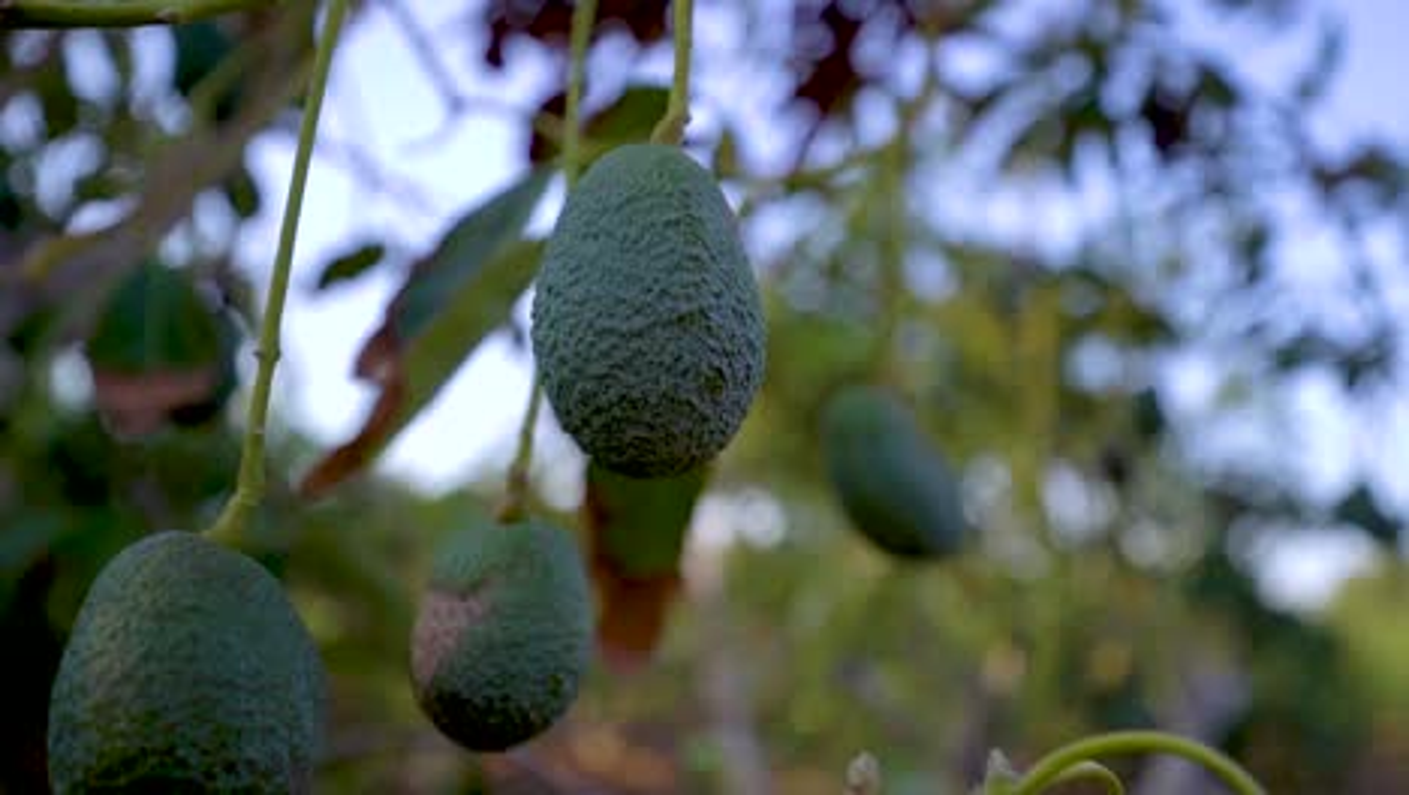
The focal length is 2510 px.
**Question:** Distance from the green leaf @ x=441, y=320 to the sunlit leaf @ x=636, y=555?
**Answer:** approx. 17.7cm

**Question:** Checking: how far is the sunlit leaf @ x=636, y=555 from my camera right now?
**Answer:** approx. 99.5cm

**Question:** Figure out the depth difference between the surface at x=474, y=287 and the closer large green avocado @ x=648, y=314
**Answer:** approx. 18.6cm

**Question:** depth of the green leaf @ x=441, y=320
**Answer:** approx. 85.5cm

**Question:** The surface at x=64, y=7 and the large green avocado @ x=648, y=314: distance?
**Answer:** approx. 18.6cm

**Question:** How far from the camera would you say the surface at x=64, y=7 is?
**Answer:** approx. 70.2cm

